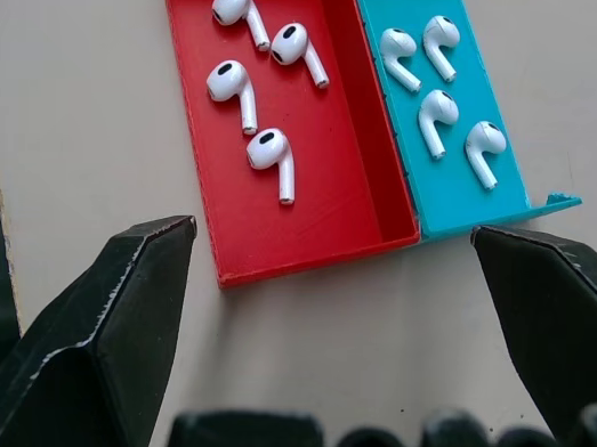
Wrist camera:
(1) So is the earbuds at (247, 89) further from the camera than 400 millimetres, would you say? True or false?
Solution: False.
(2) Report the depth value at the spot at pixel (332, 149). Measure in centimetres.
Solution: Roughly 19.2 centimetres.
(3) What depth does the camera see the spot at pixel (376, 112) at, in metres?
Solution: Roughly 0.175 metres.
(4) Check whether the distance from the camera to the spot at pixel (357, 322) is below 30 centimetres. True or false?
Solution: True.
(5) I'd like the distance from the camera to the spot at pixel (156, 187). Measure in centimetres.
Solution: Roughly 17.7 centimetres.
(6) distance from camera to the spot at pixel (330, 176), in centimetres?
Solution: Roughly 18.9 centimetres.
